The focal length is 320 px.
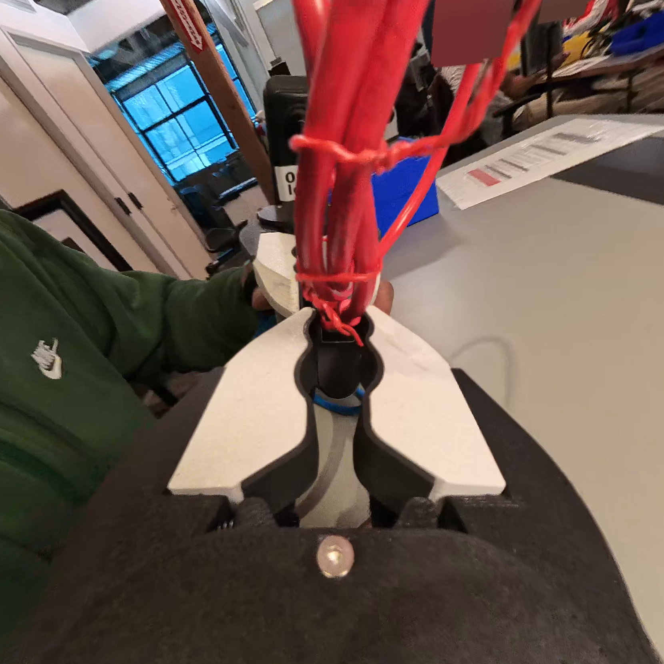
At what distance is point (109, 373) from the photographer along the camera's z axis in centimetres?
34.3

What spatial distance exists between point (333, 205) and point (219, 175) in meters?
5.078

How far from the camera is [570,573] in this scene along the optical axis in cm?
5.0

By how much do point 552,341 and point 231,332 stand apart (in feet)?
1.039

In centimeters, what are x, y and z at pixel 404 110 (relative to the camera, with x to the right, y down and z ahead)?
(54.0, -163.6, 236.2)

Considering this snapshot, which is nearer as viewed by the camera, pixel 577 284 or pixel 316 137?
pixel 316 137

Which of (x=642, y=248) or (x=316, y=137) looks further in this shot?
(x=642, y=248)

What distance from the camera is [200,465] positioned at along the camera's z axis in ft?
0.225

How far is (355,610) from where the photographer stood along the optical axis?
0.145ft

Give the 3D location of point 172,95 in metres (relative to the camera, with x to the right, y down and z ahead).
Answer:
(-2.076, -3.108, 4.323)

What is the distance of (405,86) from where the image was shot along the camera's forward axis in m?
2.320

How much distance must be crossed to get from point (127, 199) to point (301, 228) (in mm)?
3688

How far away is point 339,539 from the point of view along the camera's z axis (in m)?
0.052

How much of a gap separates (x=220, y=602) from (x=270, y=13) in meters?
6.662

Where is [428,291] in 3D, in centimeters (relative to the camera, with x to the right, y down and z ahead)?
(11.3, -4.7, 37.1)

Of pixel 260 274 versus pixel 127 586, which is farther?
pixel 260 274

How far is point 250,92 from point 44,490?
226.91 inches

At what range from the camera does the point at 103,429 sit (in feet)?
0.986

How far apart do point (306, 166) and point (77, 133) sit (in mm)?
3717

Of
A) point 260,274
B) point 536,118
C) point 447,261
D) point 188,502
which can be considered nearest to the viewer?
point 188,502

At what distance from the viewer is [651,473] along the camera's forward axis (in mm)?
160

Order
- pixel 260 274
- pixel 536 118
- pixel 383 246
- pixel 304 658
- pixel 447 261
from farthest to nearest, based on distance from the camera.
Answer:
1. pixel 536 118
2. pixel 447 261
3. pixel 260 274
4. pixel 383 246
5. pixel 304 658

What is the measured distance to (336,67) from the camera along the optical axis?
0.186 feet
